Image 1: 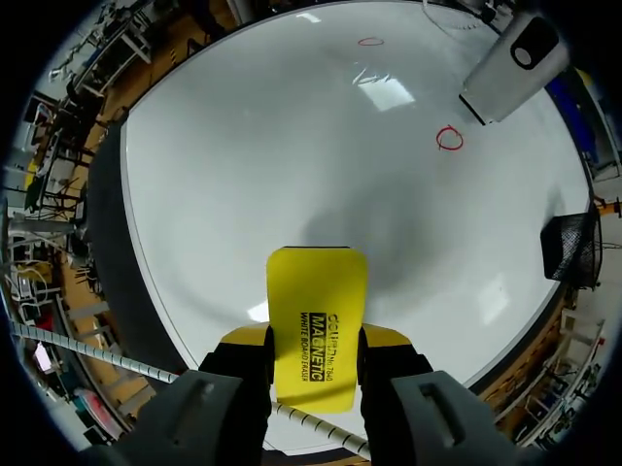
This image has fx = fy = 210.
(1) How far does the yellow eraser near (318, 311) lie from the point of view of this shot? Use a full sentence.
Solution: Looking through the camera, the yellow eraser near (318, 311) is about 9.0cm away.
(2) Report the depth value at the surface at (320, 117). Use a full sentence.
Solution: The surface at (320, 117) sits 16.3cm from the camera.
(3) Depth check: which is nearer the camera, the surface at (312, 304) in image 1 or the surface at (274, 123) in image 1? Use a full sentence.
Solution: Comparing the surface at (312, 304) in image 1 with the surface at (274, 123) in image 1, the nearer to the camera is the surface at (312, 304) in image 1.
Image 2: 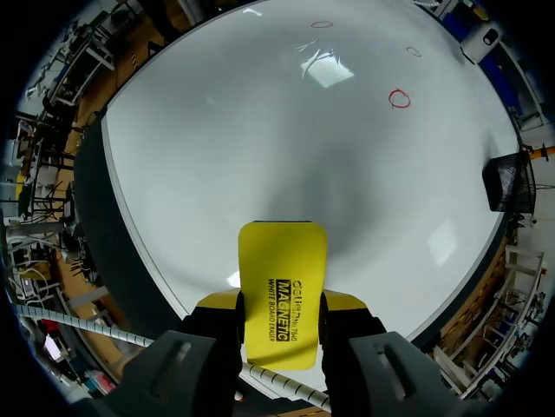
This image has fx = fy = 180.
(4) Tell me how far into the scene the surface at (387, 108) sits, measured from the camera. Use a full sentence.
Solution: The z-distance from the camera to the surface at (387, 108) is 15.4cm.
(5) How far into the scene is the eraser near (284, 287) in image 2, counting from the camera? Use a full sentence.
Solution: The depth of the eraser near (284, 287) in image 2 is 8.9cm.
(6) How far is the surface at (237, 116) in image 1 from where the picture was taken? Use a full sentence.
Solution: The surface at (237, 116) in image 1 has a depth from the camera of 16.9cm.
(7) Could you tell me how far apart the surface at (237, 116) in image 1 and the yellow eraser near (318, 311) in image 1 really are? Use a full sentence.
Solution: The actual distance between the surface at (237, 116) in image 1 and the yellow eraser near (318, 311) in image 1 is close to 19.2cm.
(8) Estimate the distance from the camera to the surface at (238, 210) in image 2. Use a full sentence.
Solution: Judging by eye, the surface at (238, 210) in image 2 is 16.4cm from the camera.
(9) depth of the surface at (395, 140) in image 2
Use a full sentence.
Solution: The z-distance from the camera to the surface at (395, 140) in image 2 is 15.4cm.
